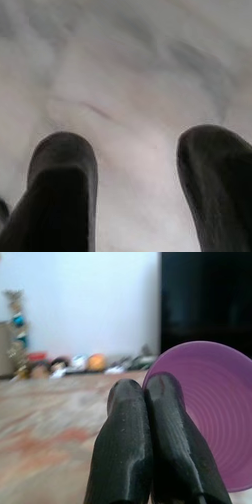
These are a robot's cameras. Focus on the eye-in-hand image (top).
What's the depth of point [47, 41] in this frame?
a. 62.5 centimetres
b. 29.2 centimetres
a
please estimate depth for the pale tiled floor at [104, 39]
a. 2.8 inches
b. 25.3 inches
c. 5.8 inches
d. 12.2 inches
b
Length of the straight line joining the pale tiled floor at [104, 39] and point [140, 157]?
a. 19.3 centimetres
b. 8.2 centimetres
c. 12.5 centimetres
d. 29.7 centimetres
a
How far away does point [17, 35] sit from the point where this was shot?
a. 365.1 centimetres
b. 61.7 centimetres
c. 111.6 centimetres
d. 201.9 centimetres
b
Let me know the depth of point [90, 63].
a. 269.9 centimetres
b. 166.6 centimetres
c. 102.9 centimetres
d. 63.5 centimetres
d
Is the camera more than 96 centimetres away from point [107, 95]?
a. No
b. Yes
a
